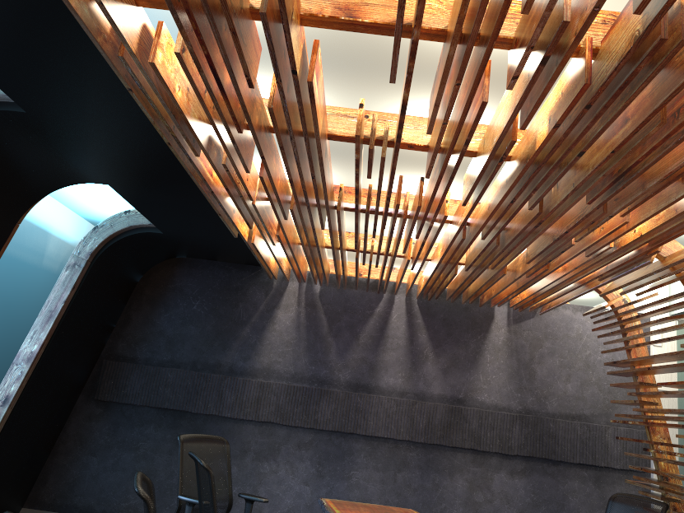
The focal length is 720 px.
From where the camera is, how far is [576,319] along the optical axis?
888 cm

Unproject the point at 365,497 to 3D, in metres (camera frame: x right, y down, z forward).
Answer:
(0.28, 2.68, 8.56)

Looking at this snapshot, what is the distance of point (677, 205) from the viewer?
4254mm

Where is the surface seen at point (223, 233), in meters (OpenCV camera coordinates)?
(-1.16, -0.23, 7.17)

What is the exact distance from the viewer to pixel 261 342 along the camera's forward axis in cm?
890

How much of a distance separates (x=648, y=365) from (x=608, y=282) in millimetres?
1294

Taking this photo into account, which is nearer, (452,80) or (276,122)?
(452,80)

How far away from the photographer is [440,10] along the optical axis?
2823 millimetres

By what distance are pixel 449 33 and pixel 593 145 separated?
4.51ft

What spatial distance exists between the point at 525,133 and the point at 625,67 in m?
1.13

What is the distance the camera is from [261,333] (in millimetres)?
8919

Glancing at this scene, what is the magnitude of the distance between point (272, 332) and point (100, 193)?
262 cm

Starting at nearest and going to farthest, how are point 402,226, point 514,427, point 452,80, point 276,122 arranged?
point 452,80 → point 276,122 → point 402,226 → point 514,427

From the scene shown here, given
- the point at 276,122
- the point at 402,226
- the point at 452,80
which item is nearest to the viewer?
the point at 452,80

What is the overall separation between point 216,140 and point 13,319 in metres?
5.38

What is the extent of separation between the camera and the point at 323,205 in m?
5.48

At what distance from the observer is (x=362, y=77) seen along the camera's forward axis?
14.6 ft

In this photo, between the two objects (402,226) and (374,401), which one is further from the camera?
(374,401)

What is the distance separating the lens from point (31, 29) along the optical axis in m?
3.19

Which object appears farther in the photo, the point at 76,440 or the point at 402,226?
the point at 76,440

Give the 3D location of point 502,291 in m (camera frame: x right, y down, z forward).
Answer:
(1.66, 0.35, 7.55)

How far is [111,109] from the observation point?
161 inches

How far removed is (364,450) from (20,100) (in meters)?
5.86
